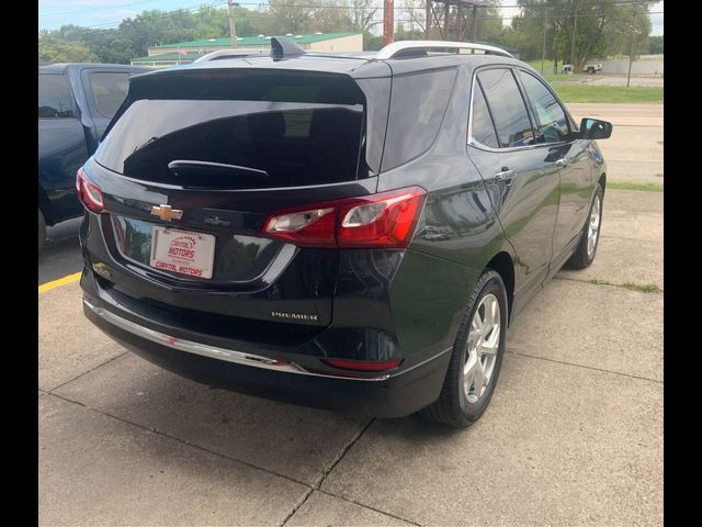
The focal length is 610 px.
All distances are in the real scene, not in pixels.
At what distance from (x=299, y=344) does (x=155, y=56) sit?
70.7 meters

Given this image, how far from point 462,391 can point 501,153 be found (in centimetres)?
122

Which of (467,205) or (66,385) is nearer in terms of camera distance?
(467,205)

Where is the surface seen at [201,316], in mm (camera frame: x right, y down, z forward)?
(-605, 215, 2477)

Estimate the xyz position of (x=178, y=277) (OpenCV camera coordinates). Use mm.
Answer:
(-697, 55, 2471)

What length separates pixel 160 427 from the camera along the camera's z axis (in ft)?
9.93

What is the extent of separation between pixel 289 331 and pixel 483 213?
1.06 metres

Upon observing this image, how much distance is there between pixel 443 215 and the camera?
245 cm

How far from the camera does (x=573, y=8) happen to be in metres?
74.1

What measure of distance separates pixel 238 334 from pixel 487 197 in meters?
1.30

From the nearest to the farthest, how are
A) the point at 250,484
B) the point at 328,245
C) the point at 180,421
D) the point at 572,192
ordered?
the point at 328,245, the point at 250,484, the point at 180,421, the point at 572,192

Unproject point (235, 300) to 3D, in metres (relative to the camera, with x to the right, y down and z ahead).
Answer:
(-0.44, 0.14, 2.33)

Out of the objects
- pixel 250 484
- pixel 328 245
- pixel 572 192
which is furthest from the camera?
pixel 572 192

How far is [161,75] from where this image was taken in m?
2.75

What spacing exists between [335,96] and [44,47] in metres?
57.3

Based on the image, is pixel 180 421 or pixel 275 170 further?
pixel 180 421

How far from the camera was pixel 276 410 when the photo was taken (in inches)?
125

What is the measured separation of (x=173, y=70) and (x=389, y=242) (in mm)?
1335

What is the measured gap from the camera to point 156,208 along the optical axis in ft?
8.11

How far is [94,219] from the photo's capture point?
9.27ft

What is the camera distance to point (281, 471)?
269 cm

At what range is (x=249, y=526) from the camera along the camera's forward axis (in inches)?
93.2

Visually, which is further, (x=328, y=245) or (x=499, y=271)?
(x=499, y=271)
